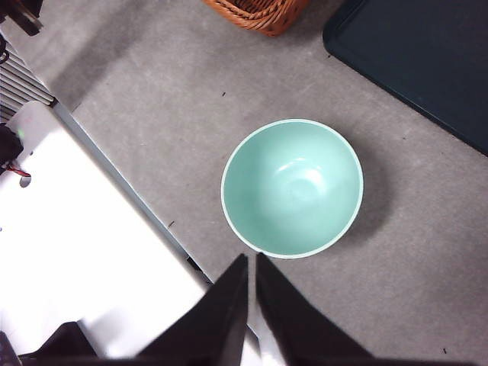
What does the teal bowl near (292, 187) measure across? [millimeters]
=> 123 mm.
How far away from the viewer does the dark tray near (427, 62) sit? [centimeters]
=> 32.9 cm.
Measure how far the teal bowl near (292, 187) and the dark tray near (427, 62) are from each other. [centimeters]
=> 17.5 cm.
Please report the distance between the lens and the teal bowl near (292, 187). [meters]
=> 0.339 m.
